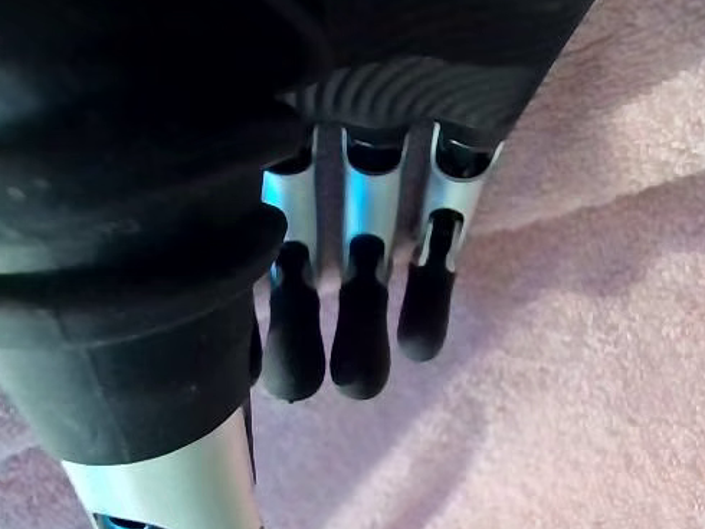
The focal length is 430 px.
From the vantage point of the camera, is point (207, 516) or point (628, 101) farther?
point (628, 101)

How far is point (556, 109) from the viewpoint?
12.4 cm

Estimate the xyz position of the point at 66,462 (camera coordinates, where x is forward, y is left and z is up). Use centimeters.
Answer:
(6.7, 4.5, -3.1)

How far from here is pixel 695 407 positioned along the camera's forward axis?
0.152 m

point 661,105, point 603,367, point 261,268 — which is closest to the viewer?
point 261,268

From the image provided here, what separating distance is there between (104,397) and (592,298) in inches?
5.85

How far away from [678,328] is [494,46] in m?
0.129

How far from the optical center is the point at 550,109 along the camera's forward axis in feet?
0.407

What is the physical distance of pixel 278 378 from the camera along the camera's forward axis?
126 millimetres

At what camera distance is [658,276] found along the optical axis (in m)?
0.146

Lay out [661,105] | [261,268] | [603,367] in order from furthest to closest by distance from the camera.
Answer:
[603,367] > [661,105] > [261,268]

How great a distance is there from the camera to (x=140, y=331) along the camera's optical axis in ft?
0.181

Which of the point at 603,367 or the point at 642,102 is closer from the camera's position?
the point at 642,102

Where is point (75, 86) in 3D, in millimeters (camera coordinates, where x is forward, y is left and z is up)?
(43, 26, 16)

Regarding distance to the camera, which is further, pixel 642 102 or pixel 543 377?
pixel 543 377

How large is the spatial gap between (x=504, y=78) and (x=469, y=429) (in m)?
0.130

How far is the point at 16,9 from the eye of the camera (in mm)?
39

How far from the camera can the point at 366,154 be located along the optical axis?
11.4cm

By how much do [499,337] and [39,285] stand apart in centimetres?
14.2

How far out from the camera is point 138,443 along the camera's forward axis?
0.215 feet

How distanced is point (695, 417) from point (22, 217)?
20.1 centimetres

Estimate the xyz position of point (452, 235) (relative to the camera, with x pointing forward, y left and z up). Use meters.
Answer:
(0.130, -0.030, 0.009)
